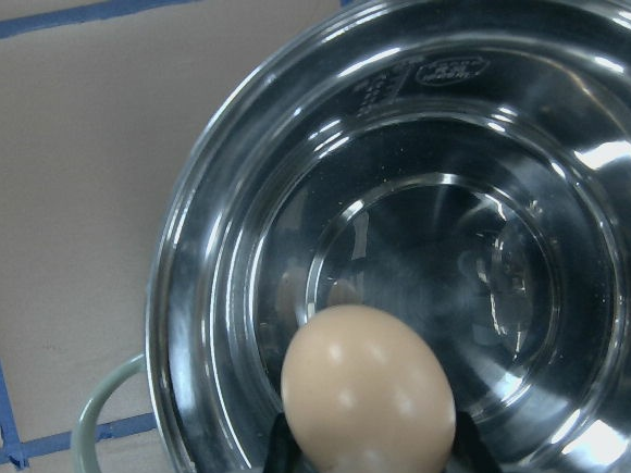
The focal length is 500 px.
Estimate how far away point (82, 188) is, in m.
0.290
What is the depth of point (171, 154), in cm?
29.3
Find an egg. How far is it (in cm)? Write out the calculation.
Position in the image: (367, 396)
Endpoints: (300, 445), (436, 359)
Apparent size = sqrt((436 - 300)^2 + (445 - 359)^2) = 161 px
Real size: about 4.6 cm
Depth = focal length * real size / apparent size = 500 * 4.6 / 161 = 14.3 cm
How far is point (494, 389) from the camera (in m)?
0.271
